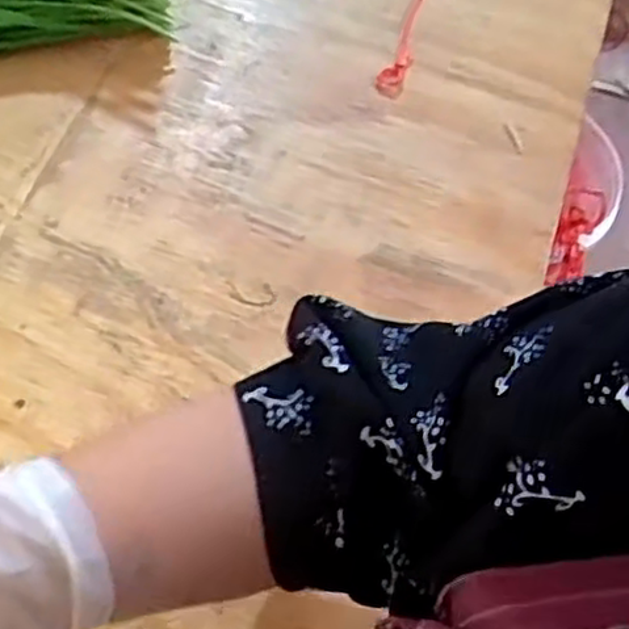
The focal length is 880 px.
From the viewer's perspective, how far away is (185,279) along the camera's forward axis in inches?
20.23

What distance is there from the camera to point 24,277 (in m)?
0.497

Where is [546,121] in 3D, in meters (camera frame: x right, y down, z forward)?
(0.160, -0.134, 0.631)

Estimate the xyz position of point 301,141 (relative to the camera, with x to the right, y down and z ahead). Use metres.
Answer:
(-0.009, -0.114, 0.582)

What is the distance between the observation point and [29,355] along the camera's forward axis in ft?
1.561

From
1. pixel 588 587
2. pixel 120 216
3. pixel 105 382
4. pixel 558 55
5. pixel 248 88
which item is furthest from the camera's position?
pixel 558 55

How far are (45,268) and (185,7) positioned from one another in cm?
22.9

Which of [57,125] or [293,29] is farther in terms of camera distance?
[293,29]

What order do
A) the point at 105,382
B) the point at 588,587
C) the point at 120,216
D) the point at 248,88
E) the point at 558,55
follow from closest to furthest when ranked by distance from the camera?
the point at 588,587
the point at 105,382
the point at 120,216
the point at 248,88
the point at 558,55

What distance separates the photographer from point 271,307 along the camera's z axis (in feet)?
1.693

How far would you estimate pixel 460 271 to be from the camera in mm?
563

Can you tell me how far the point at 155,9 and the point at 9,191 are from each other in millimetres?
167

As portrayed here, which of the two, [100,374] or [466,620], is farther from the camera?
[100,374]

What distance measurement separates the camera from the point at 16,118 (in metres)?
0.548

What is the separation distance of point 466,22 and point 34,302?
39.7 cm

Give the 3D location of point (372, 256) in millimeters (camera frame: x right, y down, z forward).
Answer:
(35, -36, 553)

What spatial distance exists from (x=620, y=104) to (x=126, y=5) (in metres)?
1.067

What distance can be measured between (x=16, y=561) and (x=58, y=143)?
339mm

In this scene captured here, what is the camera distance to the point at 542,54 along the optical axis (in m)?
0.683

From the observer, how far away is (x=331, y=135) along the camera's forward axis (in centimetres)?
59.3

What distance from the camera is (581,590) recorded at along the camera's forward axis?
0.822ft

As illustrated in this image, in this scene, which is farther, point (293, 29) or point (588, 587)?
point (293, 29)

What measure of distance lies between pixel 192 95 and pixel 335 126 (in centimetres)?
9.9
